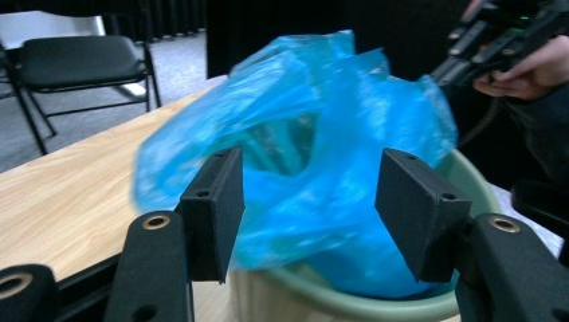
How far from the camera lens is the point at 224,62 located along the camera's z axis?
1576mm

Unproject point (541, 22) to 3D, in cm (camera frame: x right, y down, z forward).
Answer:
(21.6, -11.6, 24.1)

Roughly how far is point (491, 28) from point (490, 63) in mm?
36

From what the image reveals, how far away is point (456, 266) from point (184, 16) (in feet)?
8.95

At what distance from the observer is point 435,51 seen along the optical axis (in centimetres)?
108.0

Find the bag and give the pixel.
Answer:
[322,121]

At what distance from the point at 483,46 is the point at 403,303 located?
0.26 meters

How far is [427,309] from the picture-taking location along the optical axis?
0.451ft

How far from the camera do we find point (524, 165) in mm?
1085

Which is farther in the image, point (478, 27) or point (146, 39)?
point (146, 39)

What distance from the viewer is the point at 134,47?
3.906 ft

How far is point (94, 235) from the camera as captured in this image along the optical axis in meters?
0.36

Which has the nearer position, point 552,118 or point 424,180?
point 424,180

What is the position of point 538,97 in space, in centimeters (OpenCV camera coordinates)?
(29.5, -7.3, 33.2)

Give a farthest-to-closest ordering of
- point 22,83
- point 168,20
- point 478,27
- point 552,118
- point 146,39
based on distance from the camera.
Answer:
point 168,20 > point 146,39 > point 22,83 > point 552,118 > point 478,27

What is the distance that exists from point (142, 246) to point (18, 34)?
6.310ft

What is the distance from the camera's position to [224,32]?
148.0 cm

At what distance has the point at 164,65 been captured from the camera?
2035 mm
